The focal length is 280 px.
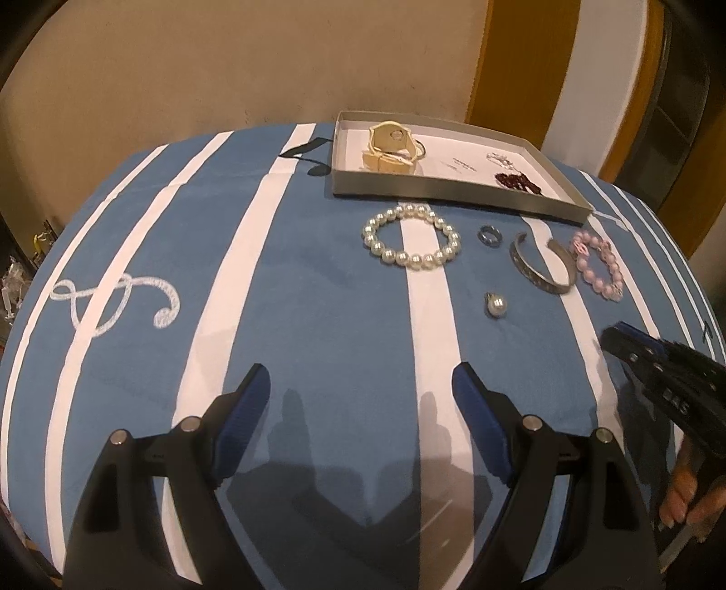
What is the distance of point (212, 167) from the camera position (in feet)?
0.900

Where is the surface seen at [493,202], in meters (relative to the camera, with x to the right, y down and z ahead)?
(0.127, -0.090, 0.236)

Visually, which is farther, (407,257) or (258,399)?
(407,257)

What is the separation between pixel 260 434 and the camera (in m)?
0.121

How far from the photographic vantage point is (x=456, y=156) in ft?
1.021

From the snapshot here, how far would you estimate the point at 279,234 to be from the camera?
8.02 inches

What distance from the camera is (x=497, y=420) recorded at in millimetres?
74

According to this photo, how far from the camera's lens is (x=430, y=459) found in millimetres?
118

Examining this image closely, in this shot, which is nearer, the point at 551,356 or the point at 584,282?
the point at 551,356

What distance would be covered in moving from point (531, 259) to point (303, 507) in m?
0.241

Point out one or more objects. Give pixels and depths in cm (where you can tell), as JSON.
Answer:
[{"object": "small ring", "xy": [490, 236]}, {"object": "silver cuff", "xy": [542, 266], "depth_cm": 20.4}, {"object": "grey tray", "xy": [453, 188], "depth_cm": 22.5}, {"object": "pearl bracelet", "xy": [410, 236]}, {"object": "pink bead bracelet", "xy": [596, 263]}]

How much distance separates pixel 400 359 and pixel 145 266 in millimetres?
212

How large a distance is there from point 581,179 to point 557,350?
0.411m

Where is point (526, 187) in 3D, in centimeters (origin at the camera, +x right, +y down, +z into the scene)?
(20.4, -13.4, 28.2)

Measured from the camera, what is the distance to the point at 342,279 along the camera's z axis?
18.1cm

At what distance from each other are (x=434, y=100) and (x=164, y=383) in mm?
497

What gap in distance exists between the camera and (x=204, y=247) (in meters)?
0.193

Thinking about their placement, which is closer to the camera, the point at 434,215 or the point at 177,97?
the point at 434,215
